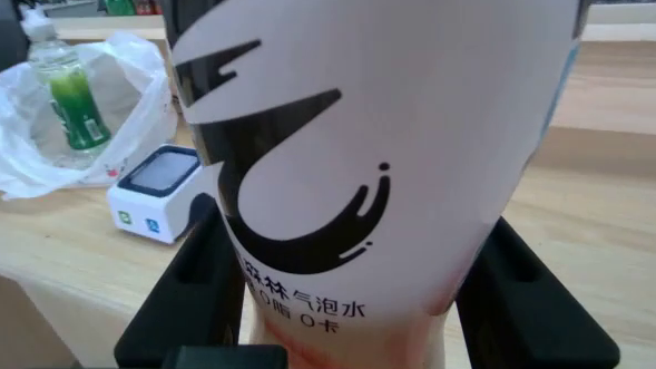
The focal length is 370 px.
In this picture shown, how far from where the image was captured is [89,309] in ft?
1.265

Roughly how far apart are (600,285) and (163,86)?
603 millimetres

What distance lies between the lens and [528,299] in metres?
0.075

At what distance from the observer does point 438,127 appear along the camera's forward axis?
54 mm

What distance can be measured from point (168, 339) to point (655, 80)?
26.19 inches

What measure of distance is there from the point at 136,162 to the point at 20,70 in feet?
0.952

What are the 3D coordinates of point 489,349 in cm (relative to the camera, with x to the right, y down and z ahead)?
(3.5, 3.6, 8.0)

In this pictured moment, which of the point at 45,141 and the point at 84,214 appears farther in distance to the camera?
the point at 45,141

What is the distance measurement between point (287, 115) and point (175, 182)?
0.402 metres

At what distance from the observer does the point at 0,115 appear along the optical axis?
0.550m

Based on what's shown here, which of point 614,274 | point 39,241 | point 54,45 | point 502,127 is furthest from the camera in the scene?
point 54,45

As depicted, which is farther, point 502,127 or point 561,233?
point 561,233

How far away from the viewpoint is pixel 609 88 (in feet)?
1.725

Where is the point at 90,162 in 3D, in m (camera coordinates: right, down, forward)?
(-0.392, -0.037, 0.586)

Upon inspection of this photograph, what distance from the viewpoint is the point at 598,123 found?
0.558 meters

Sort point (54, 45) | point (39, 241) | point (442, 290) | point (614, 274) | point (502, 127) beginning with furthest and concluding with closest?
1. point (54, 45)
2. point (39, 241)
3. point (614, 274)
4. point (442, 290)
5. point (502, 127)

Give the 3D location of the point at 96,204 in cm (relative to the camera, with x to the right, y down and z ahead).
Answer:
(-32.6, 2.8, 49.8)

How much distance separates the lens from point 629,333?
310 mm

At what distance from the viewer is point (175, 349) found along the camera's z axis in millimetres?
62

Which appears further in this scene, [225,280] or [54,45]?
[54,45]

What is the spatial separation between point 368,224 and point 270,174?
19 millimetres

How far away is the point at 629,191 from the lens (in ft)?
1.473

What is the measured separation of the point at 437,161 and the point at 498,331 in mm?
43
